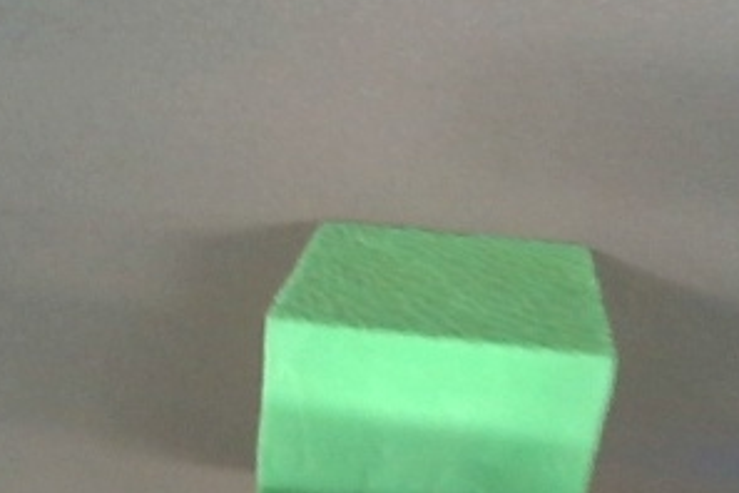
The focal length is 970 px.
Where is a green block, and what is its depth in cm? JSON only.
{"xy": [439, 364], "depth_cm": 16.9}
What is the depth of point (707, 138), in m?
0.21
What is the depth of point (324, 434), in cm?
17.5
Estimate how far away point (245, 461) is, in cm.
24.6
